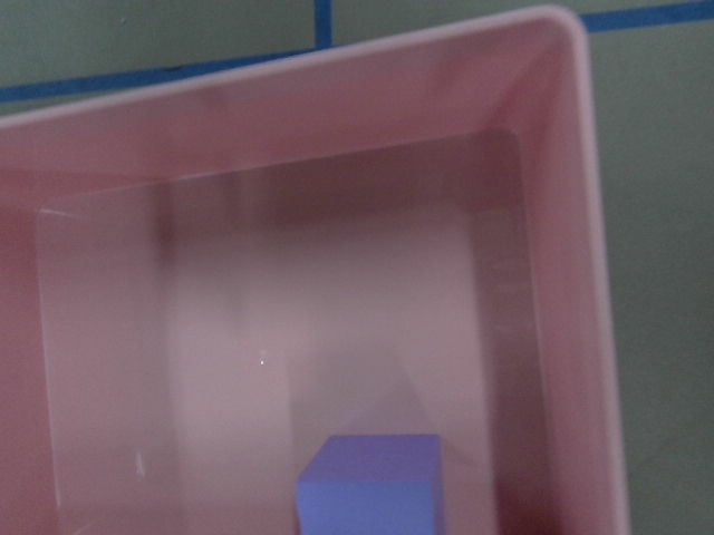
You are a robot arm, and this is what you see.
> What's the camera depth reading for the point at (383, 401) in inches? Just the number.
11.8
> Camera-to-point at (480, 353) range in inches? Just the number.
11.3
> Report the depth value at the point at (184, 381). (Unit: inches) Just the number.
12.7
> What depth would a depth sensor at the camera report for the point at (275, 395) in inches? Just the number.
12.3
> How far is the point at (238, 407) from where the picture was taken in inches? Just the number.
12.5
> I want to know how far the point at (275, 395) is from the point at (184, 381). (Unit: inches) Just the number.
2.4
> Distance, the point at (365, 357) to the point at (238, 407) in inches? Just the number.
3.4
